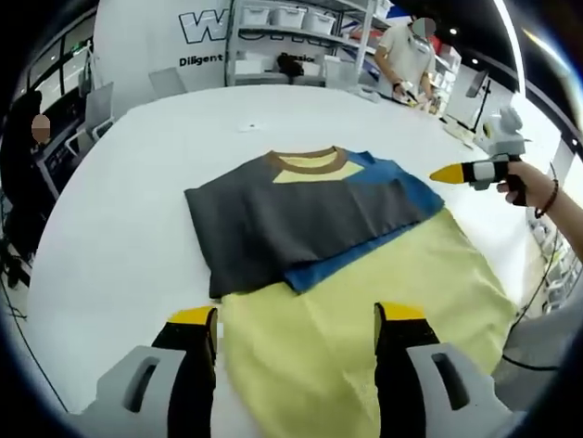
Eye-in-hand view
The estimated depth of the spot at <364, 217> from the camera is 22.1 centimeters.
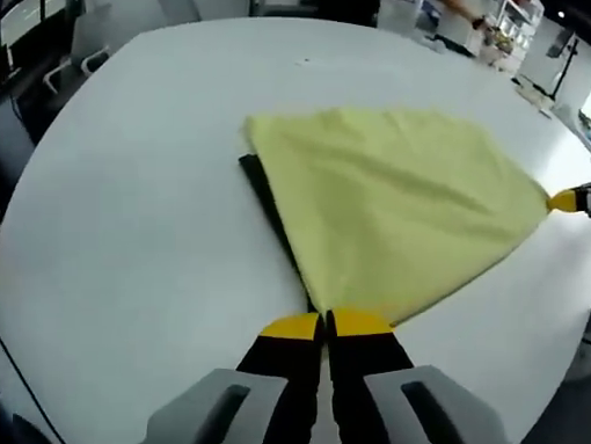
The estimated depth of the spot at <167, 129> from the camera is 22.9 centimeters.
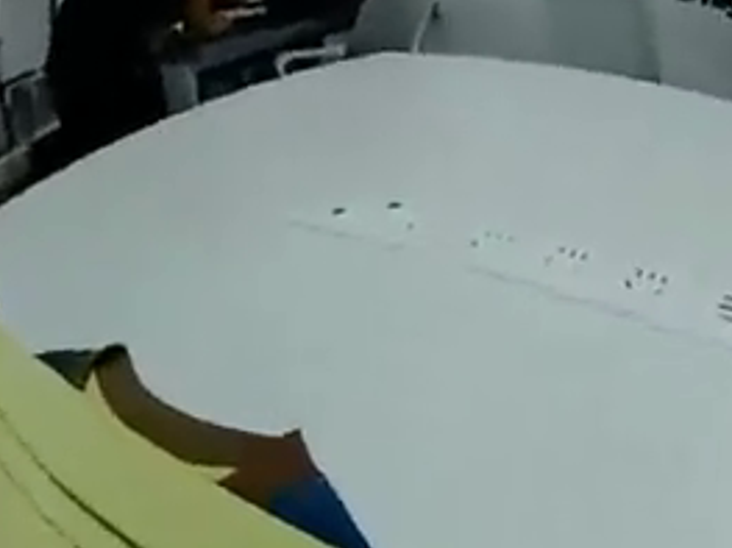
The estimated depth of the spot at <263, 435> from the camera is 19.4 centimeters.
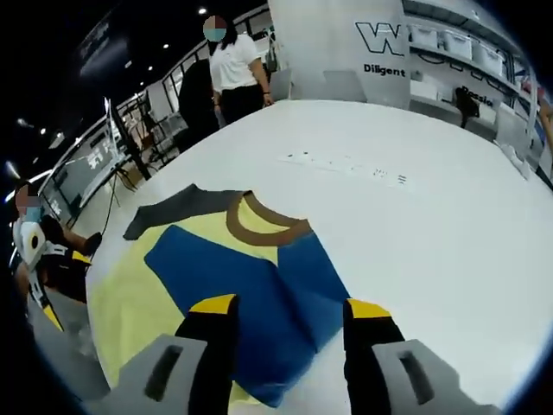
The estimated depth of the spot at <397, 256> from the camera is 17.6 centimeters.
